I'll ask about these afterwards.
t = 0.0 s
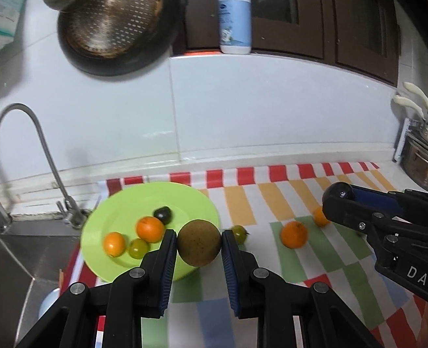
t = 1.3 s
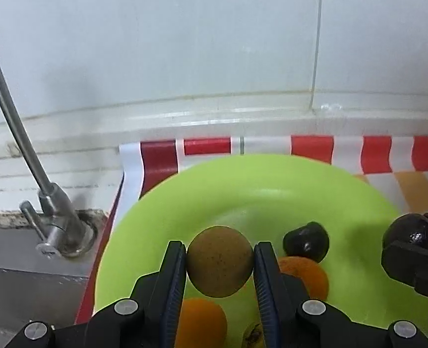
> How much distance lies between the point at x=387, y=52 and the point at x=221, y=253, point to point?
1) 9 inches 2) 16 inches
1
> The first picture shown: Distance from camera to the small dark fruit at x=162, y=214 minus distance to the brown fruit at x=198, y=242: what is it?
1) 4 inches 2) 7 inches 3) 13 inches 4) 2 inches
2
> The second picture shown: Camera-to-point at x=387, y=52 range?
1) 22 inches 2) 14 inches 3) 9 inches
3
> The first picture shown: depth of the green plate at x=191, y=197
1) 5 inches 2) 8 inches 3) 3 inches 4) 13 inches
4
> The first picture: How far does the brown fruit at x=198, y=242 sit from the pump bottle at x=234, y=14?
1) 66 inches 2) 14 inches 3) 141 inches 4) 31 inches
2
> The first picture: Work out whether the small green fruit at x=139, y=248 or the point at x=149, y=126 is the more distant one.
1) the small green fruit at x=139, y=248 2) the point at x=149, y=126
2
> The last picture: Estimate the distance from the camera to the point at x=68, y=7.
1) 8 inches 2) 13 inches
1
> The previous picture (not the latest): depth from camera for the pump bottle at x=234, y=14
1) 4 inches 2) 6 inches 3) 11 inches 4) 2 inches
3
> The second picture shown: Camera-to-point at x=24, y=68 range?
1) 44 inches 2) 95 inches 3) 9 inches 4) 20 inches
3
